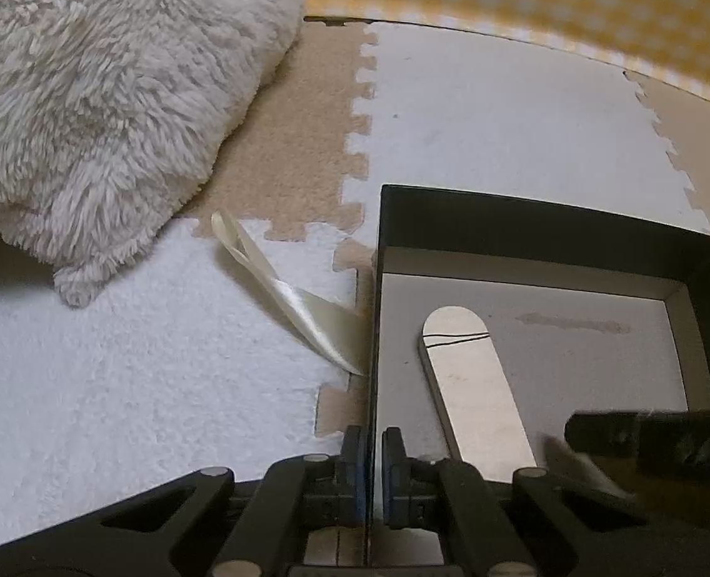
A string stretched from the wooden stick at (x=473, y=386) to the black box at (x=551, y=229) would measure 8.6 cm.
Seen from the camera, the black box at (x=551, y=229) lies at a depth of 21.3 cm.
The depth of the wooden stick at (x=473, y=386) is 20.5 cm.
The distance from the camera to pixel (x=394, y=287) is 24.9 cm.
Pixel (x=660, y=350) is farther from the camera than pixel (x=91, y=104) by 4.2 cm.
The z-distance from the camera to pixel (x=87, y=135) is 20.2 cm.
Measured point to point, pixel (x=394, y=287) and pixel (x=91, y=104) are 18.7 cm apart.
